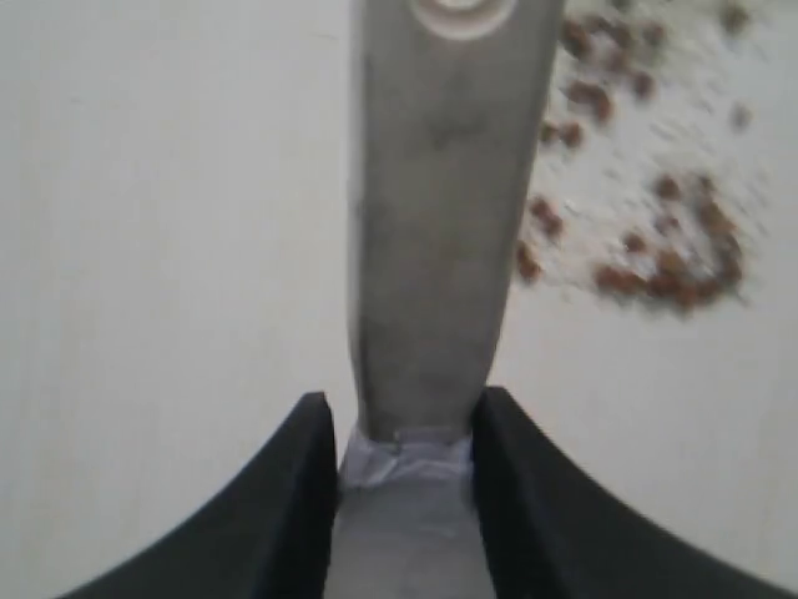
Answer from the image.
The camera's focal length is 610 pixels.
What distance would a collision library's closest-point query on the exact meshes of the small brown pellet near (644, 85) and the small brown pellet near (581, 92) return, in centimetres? 1.0
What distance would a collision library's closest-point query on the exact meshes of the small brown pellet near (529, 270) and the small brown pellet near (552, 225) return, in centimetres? 0.8
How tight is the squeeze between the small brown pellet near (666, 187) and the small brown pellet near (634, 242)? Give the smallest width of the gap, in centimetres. 1.6
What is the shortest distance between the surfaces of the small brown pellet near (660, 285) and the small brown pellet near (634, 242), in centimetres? 0.9
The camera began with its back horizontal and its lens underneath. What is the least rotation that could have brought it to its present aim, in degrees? 25
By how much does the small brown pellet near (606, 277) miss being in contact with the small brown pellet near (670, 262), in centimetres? 1.3
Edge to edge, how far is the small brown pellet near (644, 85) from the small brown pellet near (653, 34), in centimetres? 0.9
